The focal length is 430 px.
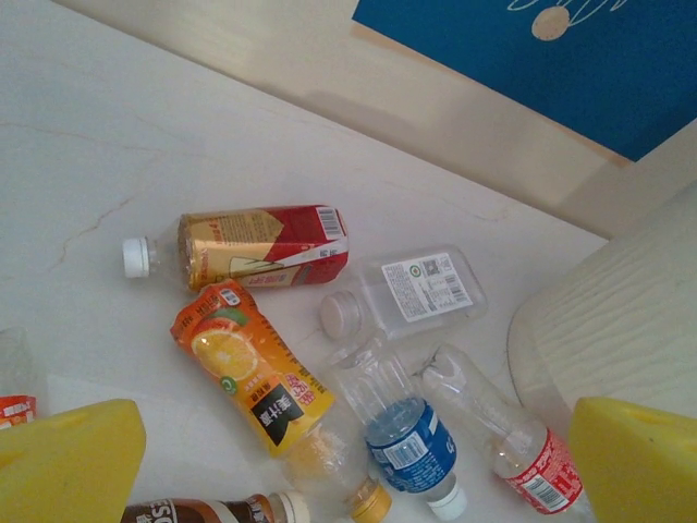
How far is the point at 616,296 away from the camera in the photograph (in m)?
0.36

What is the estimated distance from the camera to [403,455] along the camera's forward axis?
31.4 centimetres

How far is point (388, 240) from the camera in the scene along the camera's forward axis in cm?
49.1

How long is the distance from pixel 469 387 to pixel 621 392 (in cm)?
12.2

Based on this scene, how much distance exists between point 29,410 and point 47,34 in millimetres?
401

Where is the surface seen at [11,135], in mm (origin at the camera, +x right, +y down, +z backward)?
(-299, -111, -375)

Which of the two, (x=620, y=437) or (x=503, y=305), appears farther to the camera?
(x=503, y=305)

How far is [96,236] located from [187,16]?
11.09 inches

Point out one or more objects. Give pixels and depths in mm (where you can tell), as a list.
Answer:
- red-labelled bottle (512, 429): 368 mm
- flat clear bottle (420, 288)
- blue-labelled bottle (404, 429): 318 mm
- red-and-gold bottle (256, 248): 344 mm
- orange juice bottle (256, 376): 298 mm

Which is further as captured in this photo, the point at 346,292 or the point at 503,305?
the point at 503,305

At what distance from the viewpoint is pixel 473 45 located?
18.41 inches

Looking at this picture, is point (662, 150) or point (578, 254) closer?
point (662, 150)

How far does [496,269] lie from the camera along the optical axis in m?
0.54

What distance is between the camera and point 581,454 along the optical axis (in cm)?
9.1

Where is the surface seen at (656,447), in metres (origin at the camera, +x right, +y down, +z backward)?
(0.050, 0.030, -0.069)

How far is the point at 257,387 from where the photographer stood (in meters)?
0.30

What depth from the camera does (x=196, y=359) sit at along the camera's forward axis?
1.014 ft

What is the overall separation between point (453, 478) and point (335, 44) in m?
0.46
